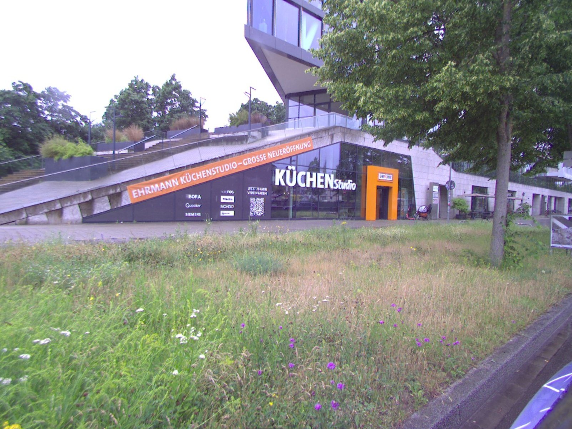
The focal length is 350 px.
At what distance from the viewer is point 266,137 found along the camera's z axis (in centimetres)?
2136

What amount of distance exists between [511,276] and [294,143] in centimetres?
1668

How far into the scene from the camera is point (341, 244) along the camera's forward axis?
9997 millimetres

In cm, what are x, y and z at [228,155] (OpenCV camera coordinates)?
(-310, -307, 1905)

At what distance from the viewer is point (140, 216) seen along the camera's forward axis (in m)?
16.2

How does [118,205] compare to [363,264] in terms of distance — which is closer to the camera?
[363,264]

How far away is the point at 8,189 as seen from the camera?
13.3 meters

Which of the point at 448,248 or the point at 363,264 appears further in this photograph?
the point at 448,248

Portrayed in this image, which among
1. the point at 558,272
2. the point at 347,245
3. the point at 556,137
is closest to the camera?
the point at 558,272

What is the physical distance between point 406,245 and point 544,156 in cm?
1143

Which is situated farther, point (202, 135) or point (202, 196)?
point (202, 135)

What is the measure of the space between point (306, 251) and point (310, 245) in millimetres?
1196

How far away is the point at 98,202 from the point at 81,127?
33.0 metres

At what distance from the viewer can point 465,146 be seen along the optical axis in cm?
848

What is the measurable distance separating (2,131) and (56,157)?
2129 cm

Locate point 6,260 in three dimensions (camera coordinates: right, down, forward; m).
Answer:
(-4.57, 0.73, 5.59)

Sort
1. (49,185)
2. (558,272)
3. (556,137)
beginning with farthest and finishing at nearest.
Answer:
1. (556,137)
2. (49,185)
3. (558,272)

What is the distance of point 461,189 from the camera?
3963 centimetres

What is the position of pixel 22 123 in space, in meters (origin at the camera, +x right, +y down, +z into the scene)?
(-26.36, -8.80, 34.20)

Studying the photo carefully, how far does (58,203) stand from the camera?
14.1 metres

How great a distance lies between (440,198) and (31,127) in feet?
144

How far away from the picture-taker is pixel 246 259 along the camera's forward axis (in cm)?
636

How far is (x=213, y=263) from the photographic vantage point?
260 inches
